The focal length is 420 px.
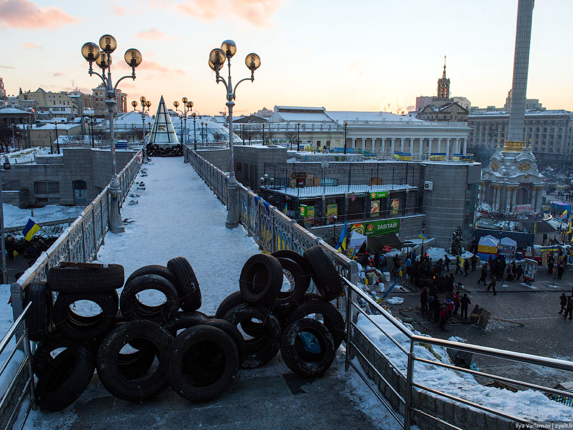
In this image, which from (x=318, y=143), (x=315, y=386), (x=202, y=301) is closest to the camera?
(x=315, y=386)

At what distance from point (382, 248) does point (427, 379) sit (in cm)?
2480

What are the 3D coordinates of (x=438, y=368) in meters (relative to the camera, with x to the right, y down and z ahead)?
(1.61, 1.62, 4.43)

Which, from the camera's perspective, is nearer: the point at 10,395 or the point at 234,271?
the point at 10,395

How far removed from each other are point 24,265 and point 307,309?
78.6 feet

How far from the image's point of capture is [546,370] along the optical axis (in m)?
14.7

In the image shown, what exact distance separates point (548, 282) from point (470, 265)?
5111mm

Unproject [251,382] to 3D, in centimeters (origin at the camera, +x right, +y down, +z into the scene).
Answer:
(-38, 184, 461)

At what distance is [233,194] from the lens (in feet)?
40.3

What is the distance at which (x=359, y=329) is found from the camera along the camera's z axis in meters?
4.71

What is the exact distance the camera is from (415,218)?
35861mm

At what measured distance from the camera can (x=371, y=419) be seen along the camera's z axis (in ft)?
13.2

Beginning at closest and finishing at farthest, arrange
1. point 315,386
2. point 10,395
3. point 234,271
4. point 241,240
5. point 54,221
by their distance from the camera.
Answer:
point 10,395 < point 315,386 < point 234,271 < point 241,240 < point 54,221

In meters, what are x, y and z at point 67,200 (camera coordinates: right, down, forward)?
(-21.45, -1.41, 41.37)

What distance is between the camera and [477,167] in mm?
35823

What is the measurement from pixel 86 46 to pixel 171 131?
23.8 metres

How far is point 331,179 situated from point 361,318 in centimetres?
3054

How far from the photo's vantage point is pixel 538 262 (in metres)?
28.6

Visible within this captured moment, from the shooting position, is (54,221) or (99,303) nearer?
(99,303)

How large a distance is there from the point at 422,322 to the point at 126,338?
15876 millimetres

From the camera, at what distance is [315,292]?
630cm

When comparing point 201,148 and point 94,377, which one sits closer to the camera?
point 94,377

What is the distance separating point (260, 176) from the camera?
123 ft
